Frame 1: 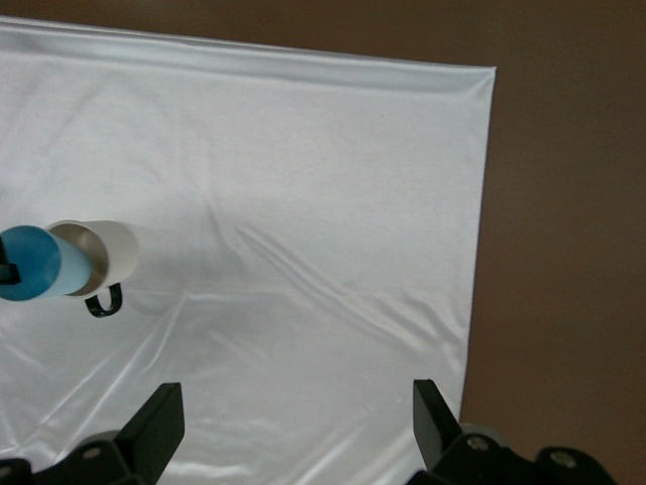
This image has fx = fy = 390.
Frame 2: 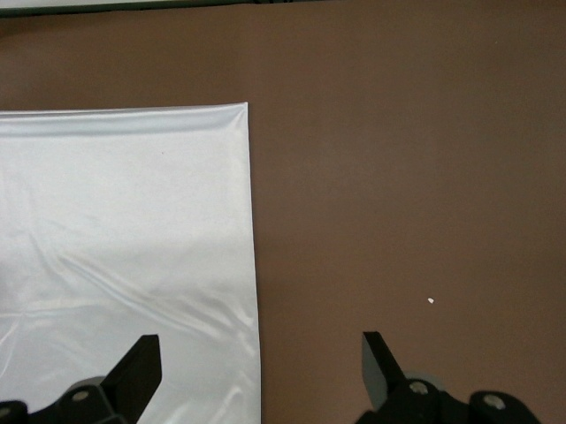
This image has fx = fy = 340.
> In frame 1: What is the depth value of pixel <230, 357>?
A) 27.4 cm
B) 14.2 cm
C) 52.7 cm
C
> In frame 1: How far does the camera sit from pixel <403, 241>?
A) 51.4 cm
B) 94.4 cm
A
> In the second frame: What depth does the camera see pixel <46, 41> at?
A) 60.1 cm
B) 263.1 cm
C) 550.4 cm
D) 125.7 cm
A
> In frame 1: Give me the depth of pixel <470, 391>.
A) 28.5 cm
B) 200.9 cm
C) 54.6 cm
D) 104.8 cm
C
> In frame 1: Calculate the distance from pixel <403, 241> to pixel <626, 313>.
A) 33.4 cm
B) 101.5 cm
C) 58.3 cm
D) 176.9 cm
A
